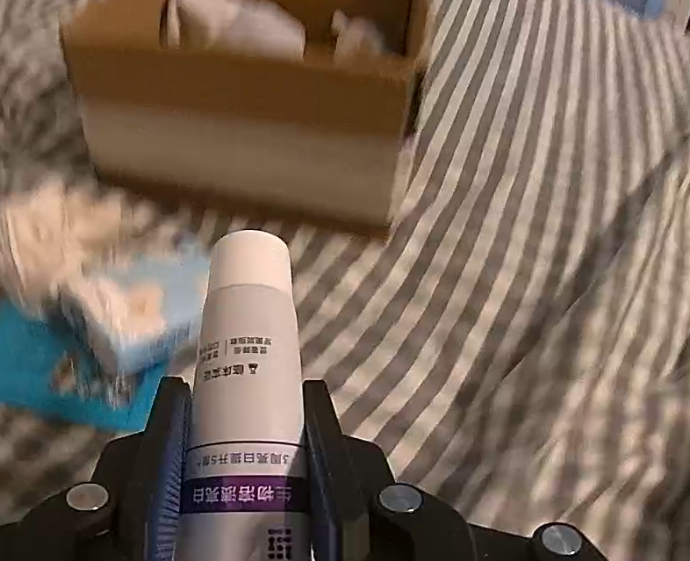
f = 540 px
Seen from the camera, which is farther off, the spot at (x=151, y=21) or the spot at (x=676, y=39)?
The spot at (x=676, y=39).

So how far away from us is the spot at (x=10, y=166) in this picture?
Roughly 29.7 cm.

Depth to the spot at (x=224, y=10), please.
Roughly 32.4 cm.

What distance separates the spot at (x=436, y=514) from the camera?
Roughly 7.7 cm.

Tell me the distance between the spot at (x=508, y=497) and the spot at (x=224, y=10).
Roughly 32.5 cm.

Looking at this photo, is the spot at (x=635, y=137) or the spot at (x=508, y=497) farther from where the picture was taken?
The spot at (x=635, y=137).

